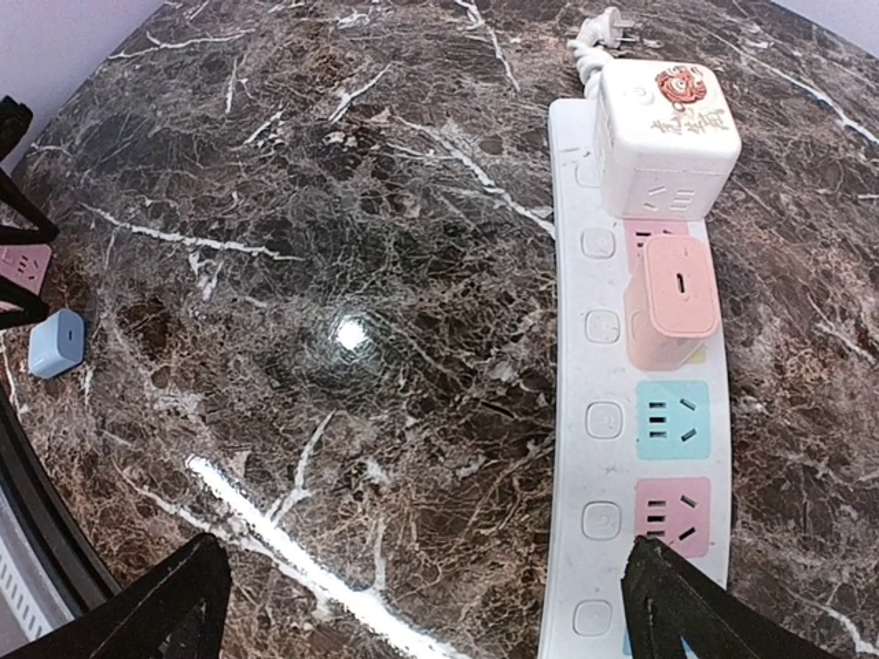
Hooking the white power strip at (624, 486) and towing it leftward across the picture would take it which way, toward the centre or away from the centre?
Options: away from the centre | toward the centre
toward the centre

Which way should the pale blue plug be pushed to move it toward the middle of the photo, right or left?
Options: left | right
right

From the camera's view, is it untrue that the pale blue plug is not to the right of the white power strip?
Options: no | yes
no

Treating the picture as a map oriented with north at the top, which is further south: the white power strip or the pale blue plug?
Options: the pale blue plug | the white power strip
the white power strip

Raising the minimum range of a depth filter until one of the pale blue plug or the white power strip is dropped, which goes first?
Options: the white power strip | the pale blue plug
the white power strip

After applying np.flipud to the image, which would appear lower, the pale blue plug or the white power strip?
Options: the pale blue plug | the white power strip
the pale blue plug

